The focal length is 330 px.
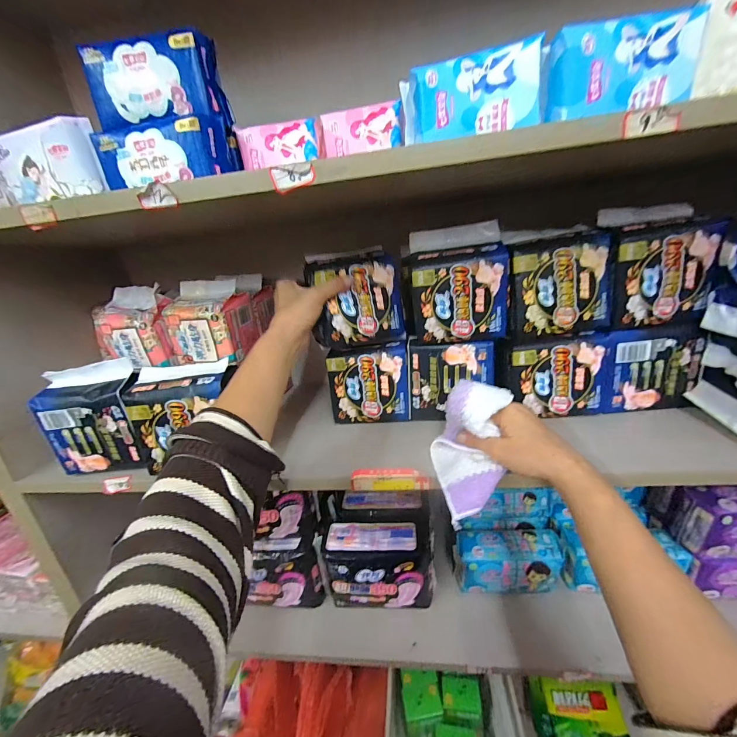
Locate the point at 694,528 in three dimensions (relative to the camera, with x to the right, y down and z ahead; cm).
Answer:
(46.7, 22.9, 47.2)

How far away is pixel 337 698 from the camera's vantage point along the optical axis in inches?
22.84

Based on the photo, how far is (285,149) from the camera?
0.392 meters

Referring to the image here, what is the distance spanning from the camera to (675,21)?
270mm

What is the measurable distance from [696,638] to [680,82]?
432mm

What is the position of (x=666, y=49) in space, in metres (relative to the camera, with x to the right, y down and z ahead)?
(0.248, -0.266, 0.275)

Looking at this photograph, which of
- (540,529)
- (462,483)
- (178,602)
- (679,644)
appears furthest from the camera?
(540,529)

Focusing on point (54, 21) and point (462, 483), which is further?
point (54, 21)

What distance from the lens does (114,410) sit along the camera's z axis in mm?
395

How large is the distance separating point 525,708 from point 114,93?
115.2cm

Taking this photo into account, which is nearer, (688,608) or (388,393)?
(688,608)

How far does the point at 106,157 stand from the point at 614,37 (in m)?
0.511

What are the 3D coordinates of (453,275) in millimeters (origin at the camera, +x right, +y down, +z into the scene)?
(102, -111, 393)

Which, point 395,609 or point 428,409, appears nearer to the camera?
point 428,409

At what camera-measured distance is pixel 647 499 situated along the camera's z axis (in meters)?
0.567

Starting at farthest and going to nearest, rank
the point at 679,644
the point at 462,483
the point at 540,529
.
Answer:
the point at 540,529 > the point at 462,483 > the point at 679,644

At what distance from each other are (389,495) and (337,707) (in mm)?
373

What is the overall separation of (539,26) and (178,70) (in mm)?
869

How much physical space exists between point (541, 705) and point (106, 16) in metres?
1.383

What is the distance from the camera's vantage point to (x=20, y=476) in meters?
0.434

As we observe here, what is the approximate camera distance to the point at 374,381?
46.6 centimetres

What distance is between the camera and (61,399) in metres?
0.389

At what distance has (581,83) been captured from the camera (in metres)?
0.286
